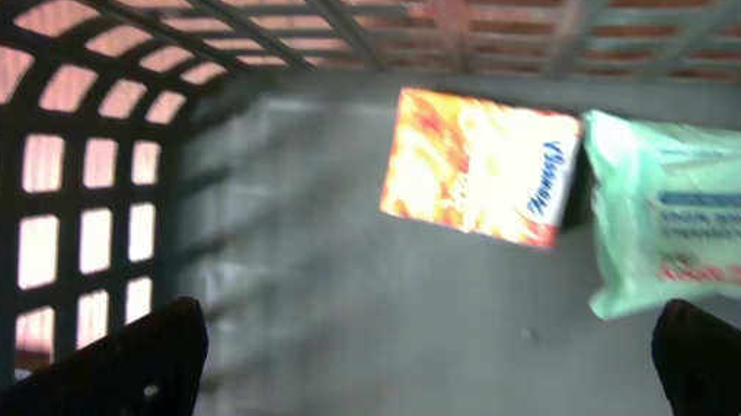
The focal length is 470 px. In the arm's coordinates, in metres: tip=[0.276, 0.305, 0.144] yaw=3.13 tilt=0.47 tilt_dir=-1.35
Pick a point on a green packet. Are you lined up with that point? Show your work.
Green packet: at (740, 214)
Where the gripper would land: (454, 232)
Offset right in the image: about 0.106 m
Offset up in the image: about 0.013 m
Image right, in the arm's axes = (cos(yaw), sin(yaw)) = (cos(3.13), sin(3.13)) = (-1.000, 0.012)
Image up, in the arm's axes = (-sin(yaw), cos(yaw)) = (-0.012, -1.000)
Move = offset right * image right + offset up * image up = 0.106 * (-1.000, 0.012) + 0.013 * (-0.012, -1.000) = (-0.106, -0.012) m
Goal = tip + move = (0.276, 0.305) + (-0.106, -0.012) = (0.170, 0.293) m
Distance to move = sqrt((-0.106)^2 + (-0.012)^2) = 0.107 m
Lined up (within 0.02 m)? 0.107 >= 0.02, so no
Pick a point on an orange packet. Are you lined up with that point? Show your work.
Orange packet: at (482, 153)
Where the gripper would land: (454, 232)
Offset right in the image: about 0.012 m
Offset up in the image: about 0.035 m
Image right, in the arm's axes = (cos(yaw), sin(yaw)) = (cos(3.13), sin(3.13)) = (-1.000, 0.012)
Image up, in the arm's axes = (-sin(yaw), cos(yaw)) = (-0.012, -1.000)
Move = offset right * image right + offset up * image up = 0.012 * (-1.000, 0.012) + 0.035 * (-0.012, -1.000) = (-0.012, -0.035) m
Goal = tip + move = (0.276, 0.305) + (-0.012, -0.035) = (0.264, 0.270) m
Distance to move = sqrt((-0.012)^2 + (-0.035)^2) = 0.037 m
Lined up (within 0.02 m)? 0.037 >= 0.02, so no
